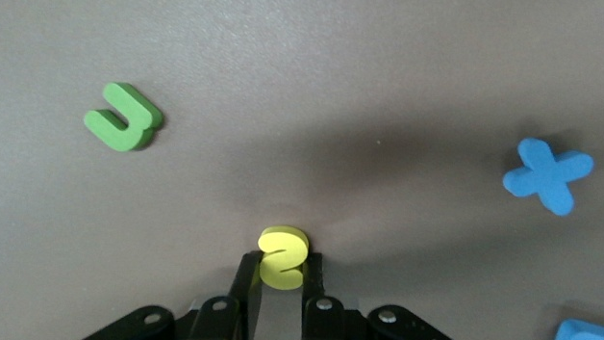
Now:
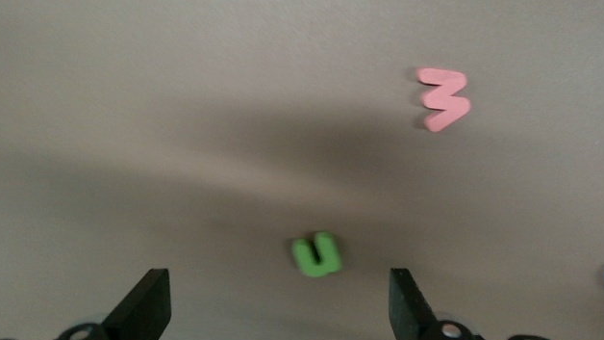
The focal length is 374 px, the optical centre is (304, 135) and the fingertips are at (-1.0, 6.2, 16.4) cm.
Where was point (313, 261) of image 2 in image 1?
[117, 125]
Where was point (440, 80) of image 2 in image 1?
out of view
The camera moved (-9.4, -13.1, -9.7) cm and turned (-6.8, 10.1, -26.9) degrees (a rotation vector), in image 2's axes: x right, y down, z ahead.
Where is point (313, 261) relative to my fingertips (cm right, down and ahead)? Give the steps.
Match in image 1: (117, 125)
Lens distortion: small
With the camera's turn undone = (117, 125) rotated by (6.8, -10.1, 26.9) degrees = (62, -34)
Parallax in y = -34 - 261 = -295 px
Pixels from centre = -34 - 135 = -169 px
Depth = (focal length · move down - pixels from centre · move ahead) / parallax = (374 · (-13.1) - (-169) · (-9.7)) / (-295) = (-4899.4 - 1639.3) / (-295) = -6538.7 / (-295) = 22.2 cm
Right of the camera = (x - centre x) · depth / focal length = (313 - 304) · 22.2 / 374 = 0.5 cm
Down from the camera = (y - centre y) · depth / focal length = (261 - 135) · 22.2 / 374 = 7.5 cm
Offset = (right, down, depth) - fingertips = (0.5, 7.5, 22.2) - (-1.0, 6.2, 16.4) = (1.5, 1.3, 5.8) cm
Is that point where the fingertips would close? no
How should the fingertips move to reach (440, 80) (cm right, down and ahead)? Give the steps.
Match in image 1: out of view, so can't triangulate
Depth by eye ≈ 20.0 cm
Right of the camera = (x - centre x) · depth / focal length = (440 - 304) · 20.0 / 374 = 7.3 cm
Down from the camera = (y - centre y) · depth / focal length = (80 - 135) · 20.0 / 374 = -2.9 cm
Offset = (right, down, depth) - fingertips = (7.3, -2.9, 20.0) - (-1.0, 6.2, 16.4) = (8.3, -9.1, 3.6) cm
Is that point where the fingertips would close? no
